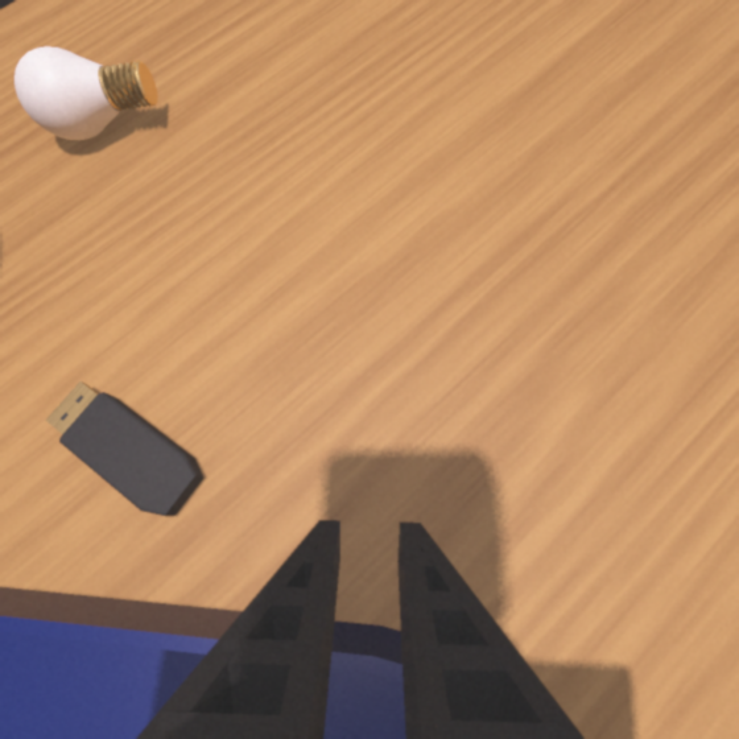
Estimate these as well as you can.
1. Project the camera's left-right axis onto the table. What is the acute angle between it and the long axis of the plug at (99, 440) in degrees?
34 degrees.
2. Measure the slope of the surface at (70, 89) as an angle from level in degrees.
54 degrees.
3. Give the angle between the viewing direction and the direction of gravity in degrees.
20 degrees.
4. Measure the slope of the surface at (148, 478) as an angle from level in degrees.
0 degrees.
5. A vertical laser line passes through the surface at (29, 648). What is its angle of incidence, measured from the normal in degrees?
0 degrees.
